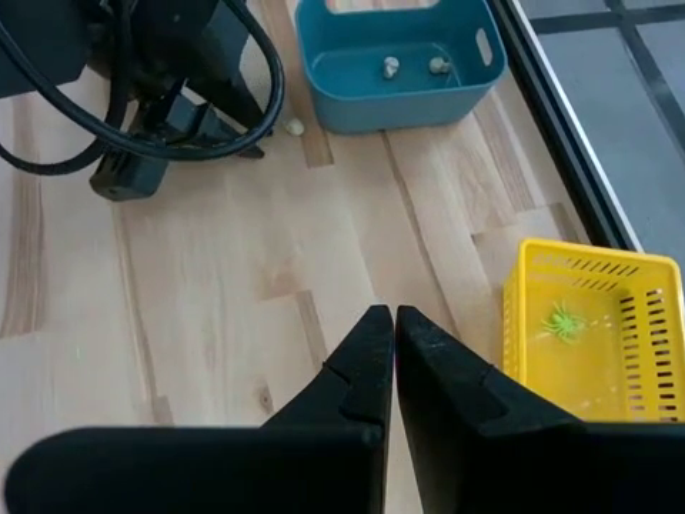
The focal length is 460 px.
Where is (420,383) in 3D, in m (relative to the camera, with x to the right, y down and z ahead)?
(0.014, 0.023, 0.083)

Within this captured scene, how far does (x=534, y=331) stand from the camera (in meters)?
0.338

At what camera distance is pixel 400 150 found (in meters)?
0.382

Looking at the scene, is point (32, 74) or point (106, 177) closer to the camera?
point (32, 74)

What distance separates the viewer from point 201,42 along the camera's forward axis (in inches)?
9.88

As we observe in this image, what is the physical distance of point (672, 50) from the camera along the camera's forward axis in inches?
62.35

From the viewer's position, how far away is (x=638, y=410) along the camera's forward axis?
311 millimetres

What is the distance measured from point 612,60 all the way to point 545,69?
57.37 inches

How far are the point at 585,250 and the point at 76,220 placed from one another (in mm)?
357

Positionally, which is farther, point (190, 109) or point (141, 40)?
point (190, 109)

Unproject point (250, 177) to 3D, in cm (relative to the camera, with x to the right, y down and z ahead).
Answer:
(-7.1, -6.2, 36.5)

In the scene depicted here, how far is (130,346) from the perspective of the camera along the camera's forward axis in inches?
12.48

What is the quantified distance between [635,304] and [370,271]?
7.64 inches

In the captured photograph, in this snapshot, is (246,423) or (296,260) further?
(296,260)

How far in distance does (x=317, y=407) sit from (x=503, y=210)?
341 mm

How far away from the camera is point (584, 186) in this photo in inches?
14.39

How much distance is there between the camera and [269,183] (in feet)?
1.194
